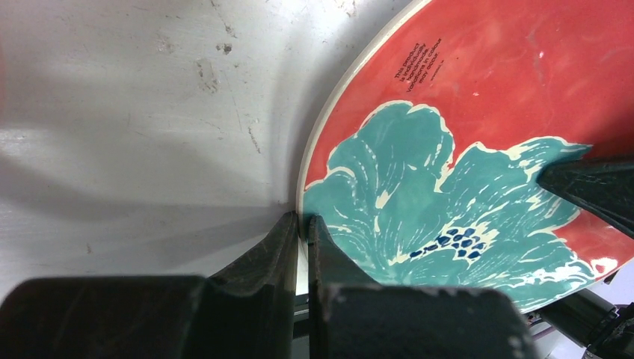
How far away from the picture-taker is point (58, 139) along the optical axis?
9.5 cm

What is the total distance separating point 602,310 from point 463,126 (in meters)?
0.375

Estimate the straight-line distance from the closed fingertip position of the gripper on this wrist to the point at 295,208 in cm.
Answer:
0.7

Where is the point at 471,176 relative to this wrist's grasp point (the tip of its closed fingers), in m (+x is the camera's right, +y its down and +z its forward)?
(0.083, -0.020, 0.011)

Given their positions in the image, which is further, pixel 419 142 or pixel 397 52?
pixel 419 142

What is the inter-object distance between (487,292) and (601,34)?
0.157 m

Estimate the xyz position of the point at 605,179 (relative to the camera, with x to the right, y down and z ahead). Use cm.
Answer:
(13.6, -0.2, 15.0)

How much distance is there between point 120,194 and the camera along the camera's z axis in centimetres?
11.1

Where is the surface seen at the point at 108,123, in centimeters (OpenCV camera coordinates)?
(-6.4, -1.9, 9.9)

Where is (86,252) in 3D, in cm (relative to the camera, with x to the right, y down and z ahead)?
(-8.2, 2.5, 11.4)

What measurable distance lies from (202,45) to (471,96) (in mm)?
109

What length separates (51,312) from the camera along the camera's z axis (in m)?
0.031

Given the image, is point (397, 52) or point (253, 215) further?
point (253, 215)

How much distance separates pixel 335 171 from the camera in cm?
13.8

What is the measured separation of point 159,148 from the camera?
110mm

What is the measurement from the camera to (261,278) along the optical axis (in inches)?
2.96

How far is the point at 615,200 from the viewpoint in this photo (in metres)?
0.153

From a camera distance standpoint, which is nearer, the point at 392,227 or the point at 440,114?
the point at 440,114

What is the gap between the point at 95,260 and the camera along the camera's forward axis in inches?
4.61

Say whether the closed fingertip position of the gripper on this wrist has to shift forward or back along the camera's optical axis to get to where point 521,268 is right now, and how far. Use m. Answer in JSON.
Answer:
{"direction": "forward", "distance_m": 0.057}

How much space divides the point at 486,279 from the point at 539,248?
0.124 ft

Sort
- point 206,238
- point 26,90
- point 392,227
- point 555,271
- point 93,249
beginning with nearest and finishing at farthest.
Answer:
point 26,90, point 93,249, point 206,238, point 392,227, point 555,271

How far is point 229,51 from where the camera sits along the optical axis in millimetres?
107

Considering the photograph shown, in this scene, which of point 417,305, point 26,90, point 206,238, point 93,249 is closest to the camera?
point 417,305

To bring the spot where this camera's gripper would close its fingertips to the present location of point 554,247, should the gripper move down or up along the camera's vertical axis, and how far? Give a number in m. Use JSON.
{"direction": "down", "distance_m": 0.023}

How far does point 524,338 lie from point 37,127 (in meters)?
0.121

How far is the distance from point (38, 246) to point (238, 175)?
7.0cm
